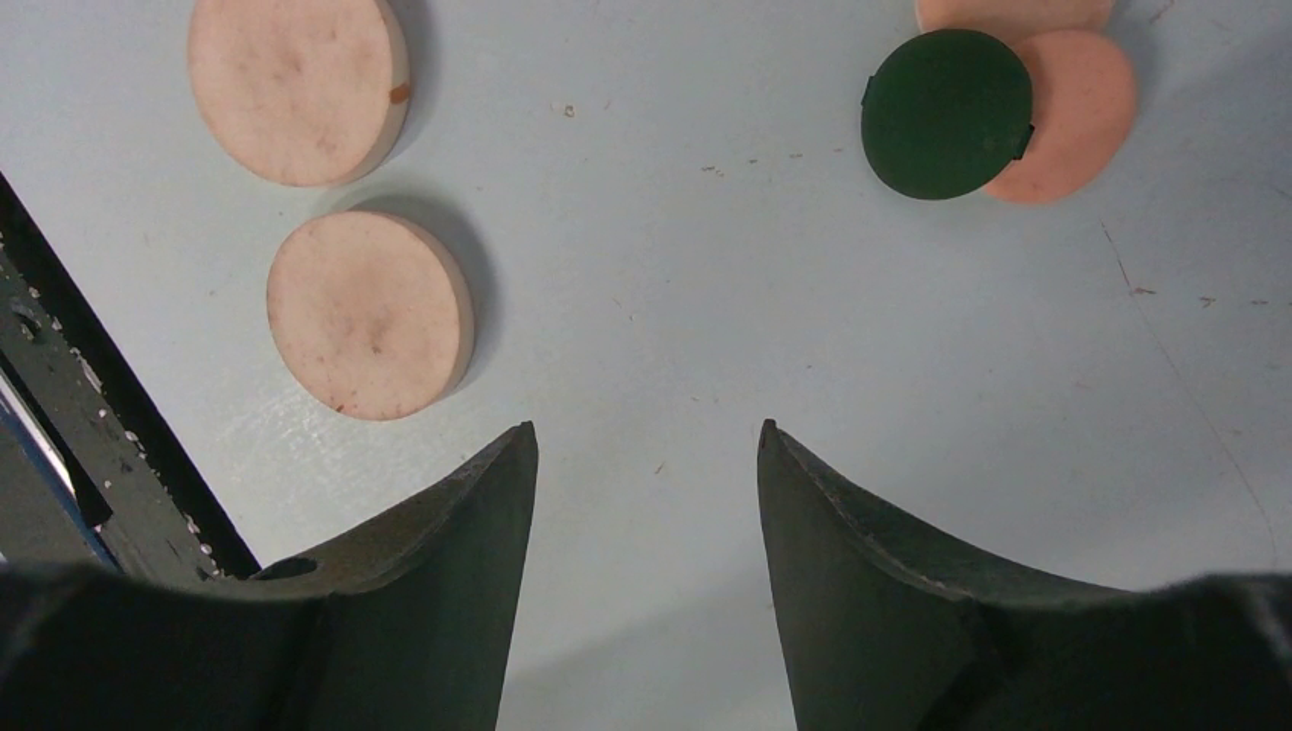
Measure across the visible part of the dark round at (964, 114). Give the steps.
Physical size ~ 5.0 cm
Edges: (863, 114), (1030, 114)
Size in the image = 1030 - 863 = 167 px
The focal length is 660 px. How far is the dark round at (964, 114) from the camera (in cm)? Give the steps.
Distance from the camera = focal length * physical size / size in the image = 660 * 5.0 / 167 = 19.8 cm
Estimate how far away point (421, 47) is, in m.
0.251
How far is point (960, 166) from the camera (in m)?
0.211
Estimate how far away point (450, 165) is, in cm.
25.9
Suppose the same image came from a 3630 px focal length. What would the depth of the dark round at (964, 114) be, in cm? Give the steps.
Distance from the camera = focal length * physical size / size in the image = 3630 * 5.0 / 167 = 108.7 cm
